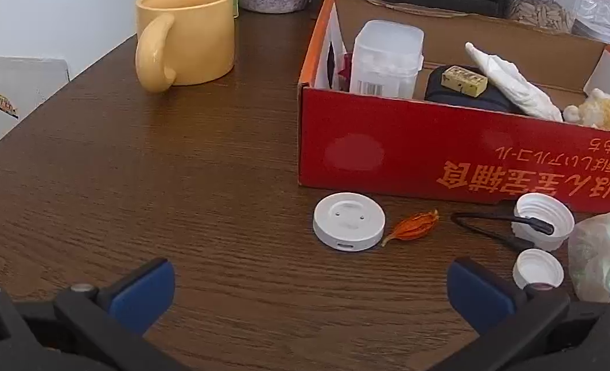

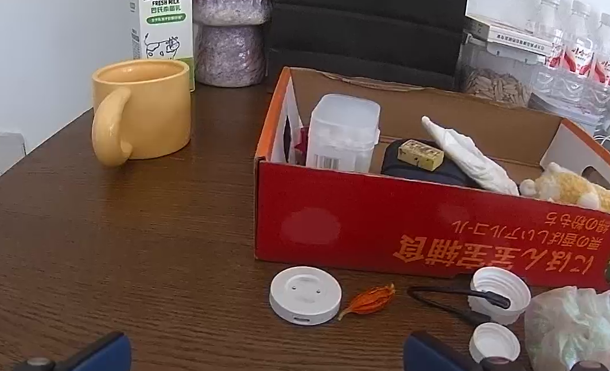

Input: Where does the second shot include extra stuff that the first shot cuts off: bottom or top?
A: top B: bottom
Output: A: top
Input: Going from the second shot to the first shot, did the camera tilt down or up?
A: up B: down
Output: B: down
